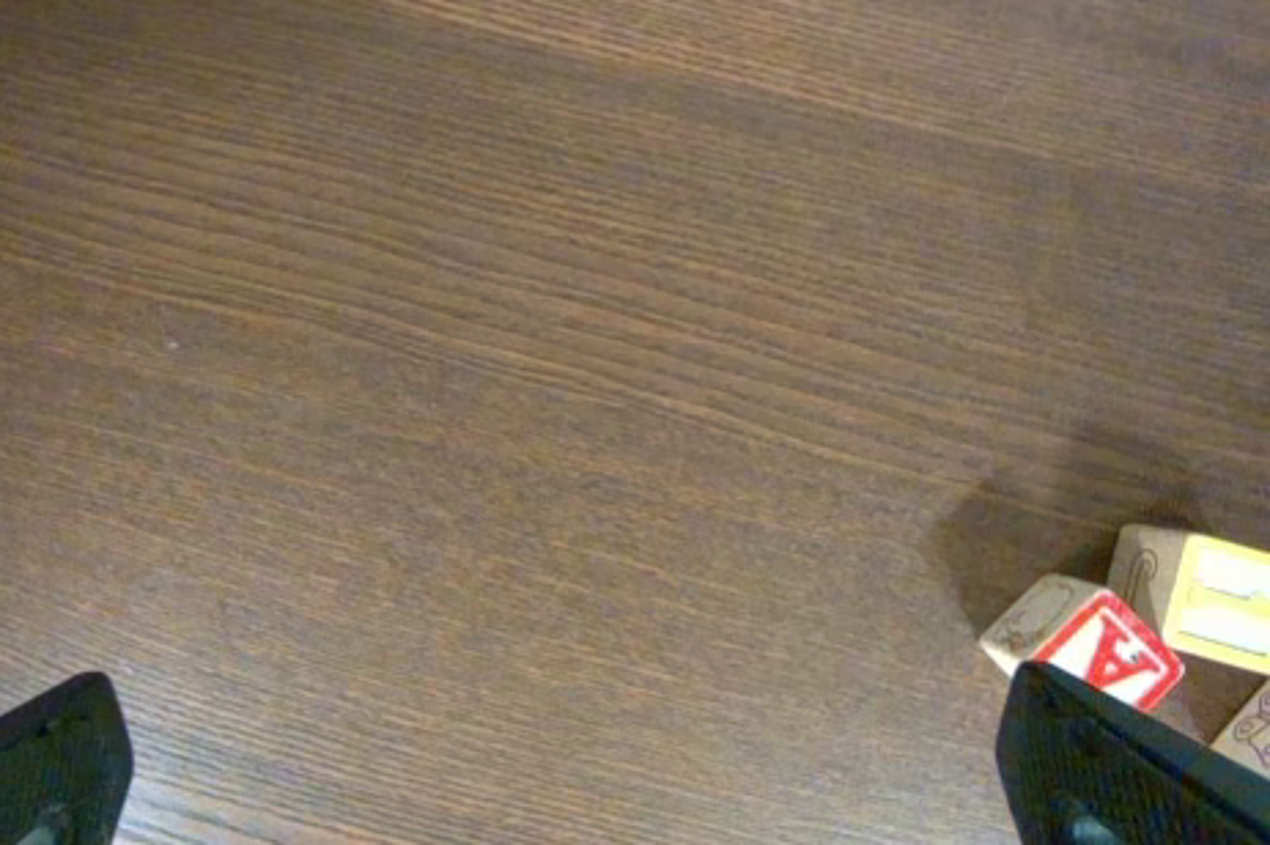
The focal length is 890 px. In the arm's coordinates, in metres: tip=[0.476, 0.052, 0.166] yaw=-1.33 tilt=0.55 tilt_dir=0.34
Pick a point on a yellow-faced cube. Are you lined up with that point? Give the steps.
Yellow-faced cube: pixel (1211, 591)
Spot straight below the gripper: (597, 572)
Error right in the image ≈ 0.160 m
Error up in the image ≈ 0.001 m
Image right, in the arm's axes = (cos(yaw), sin(yaw)) = (cos(-1.33), sin(-1.33)) = (0.238, -0.971)
Image up, in the arm's axes = (-sin(yaw), cos(yaw)) = (0.971, 0.238)
Move = error right × image right + error up × image up = 0.160 × (0.238, -0.971) + 0.001 × (0.971, 0.238) = (0.039, -0.155) m
Target = tip + move = (0.476, 0.052) + (0.039, -0.155) = (0.515, -0.103) m
Distance to move = √(0.039² + (-0.155)²) = 0.160 m
Lined up (within 0.02 m)? 0.160 ≥ 0.02, so no
